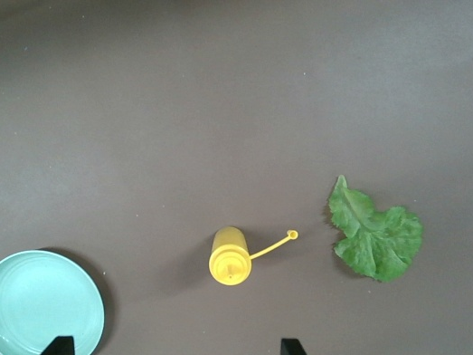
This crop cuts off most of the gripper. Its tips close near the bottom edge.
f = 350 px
Q1. For the green lettuce leaf at pixel (x=374, y=238), what's the left/right correction for the gripper? (Unit: metres) No need to be exact. Number only. Positive means right.
A1. 0.26

Q2. How far should you strafe to line up with the yellow squeeze bottle at pixel (x=228, y=258)? (Unit: metres) No need to be exact. Number only. Positive means right.
A2. 0.04

Q3. What depth would a depth sensor at the camera report for the yellow squeeze bottle at pixel (x=228, y=258)? (Unit: metres) No need to be exact. Number only.
A3. 0.38

